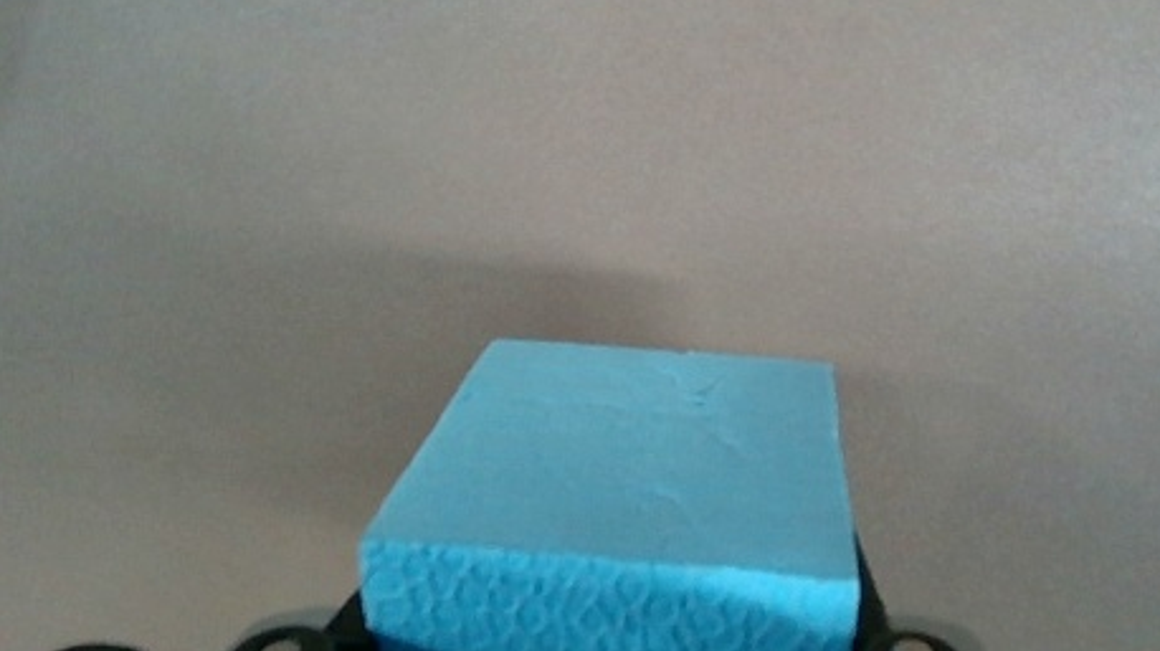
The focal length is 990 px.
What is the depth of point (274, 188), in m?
0.23
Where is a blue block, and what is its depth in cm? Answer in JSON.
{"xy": [611, 583], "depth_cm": 11.2}
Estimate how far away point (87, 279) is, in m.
0.23
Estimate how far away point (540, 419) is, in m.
0.14
